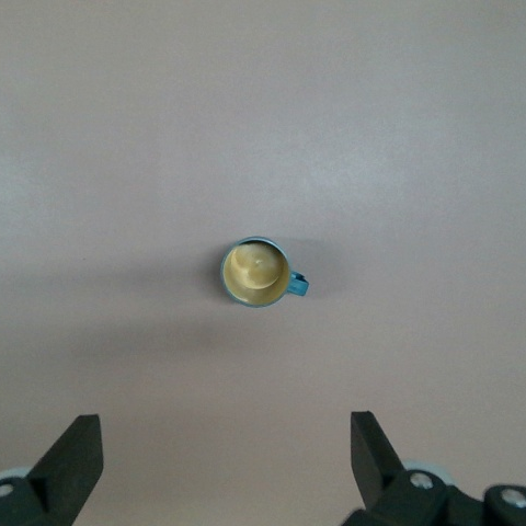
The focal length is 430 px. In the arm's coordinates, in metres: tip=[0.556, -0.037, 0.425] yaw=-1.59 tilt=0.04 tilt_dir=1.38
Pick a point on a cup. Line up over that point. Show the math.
Cup: at (259, 276)
Spot straight below the gripper: (258, 273)
Gap right in the image: about 0.001 m
Gap up in the image: about -0.004 m
Image right, in the arm's axes = (cos(yaw), sin(yaw)) = (cos(-1.59), sin(-1.59)) = (-0.019, -1.000)
Image up, in the arm's axes = (-sin(yaw), cos(yaw)) = (1.000, -0.019)
Move = gap right * image right + gap up * image up = 0.001 * (-0.019, -1.000) + (-0.004) * (1.000, -0.019) = (-0.004, -0.001) m
New position = tip + move = (0.556, -0.037) + (-0.004, -0.001) = (0.552, -0.038) m
Distance to move = sqrt((-0.004)^2 + (-0.001)^2) = 0.004 m
Lined up to begin with (within 0.02 m)? 0.004 < 0.02, so yes
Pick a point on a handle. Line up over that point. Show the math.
Handle: at (298, 287)
Spot straight below the gripper: (258, 273)
Gap right in the image: about 0.054 m
Gap up in the image: about -0.016 m
Image right, in the arm's axes = (cos(yaw), sin(yaw)) = (cos(-1.59), sin(-1.59)) = (-0.019, -1.000)
Image up, in the arm's axes = (-sin(yaw), cos(yaw)) = (1.000, -0.019)
Move = gap right * image right + gap up * image up = 0.054 * (-0.019, -1.000) + (-0.016) * (1.000, -0.019) = (-0.017, -0.054) m
New position = tip + move = (0.556, -0.037) + (-0.017, -0.054) = (0.539, -0.091) m
Distance to move = sqrt((-0.017)^2 + (-0.054)^2) = 0.057 m
Lined up to begin with (within 0.02 m)? 0.057 >= 0.02, so no
